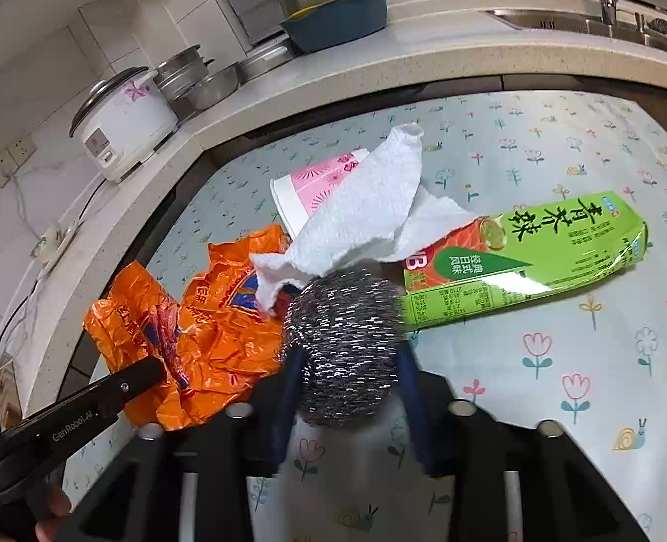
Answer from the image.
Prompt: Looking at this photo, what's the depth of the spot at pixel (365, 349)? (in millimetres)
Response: Around 118 mm.

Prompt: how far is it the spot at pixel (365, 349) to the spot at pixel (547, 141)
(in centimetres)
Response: Around 25.2 cm.

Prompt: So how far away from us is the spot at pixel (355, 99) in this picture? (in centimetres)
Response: Around 37.8 cm.

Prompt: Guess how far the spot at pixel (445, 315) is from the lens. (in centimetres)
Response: Around 14.7 cm.

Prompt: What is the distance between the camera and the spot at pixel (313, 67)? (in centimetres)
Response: Around 44.7 cm.

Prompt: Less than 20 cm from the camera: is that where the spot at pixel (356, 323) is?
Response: Yes.

